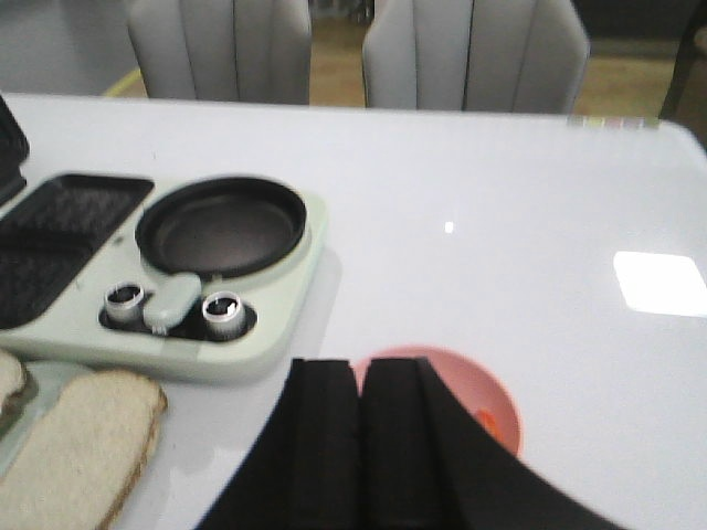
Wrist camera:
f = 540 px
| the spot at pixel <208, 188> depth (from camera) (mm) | 591 |
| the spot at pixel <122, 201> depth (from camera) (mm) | 608 |
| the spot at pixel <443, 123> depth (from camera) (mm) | 847 |
